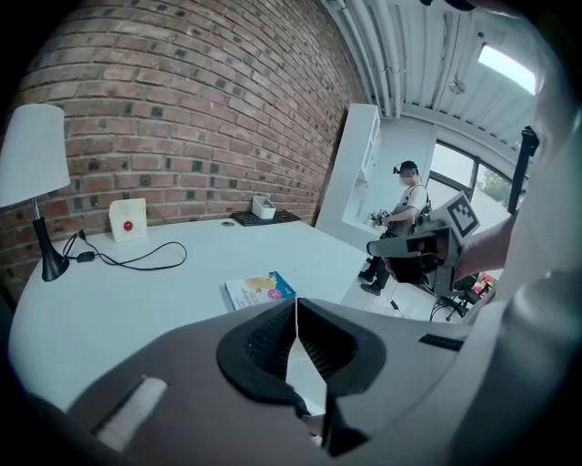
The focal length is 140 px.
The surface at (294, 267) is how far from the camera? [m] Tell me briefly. 0.42m, roughly.
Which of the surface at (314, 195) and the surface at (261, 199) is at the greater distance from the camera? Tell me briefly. Looks like the surface at (314, 195).
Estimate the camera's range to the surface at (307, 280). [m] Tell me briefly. 0.37m or so.
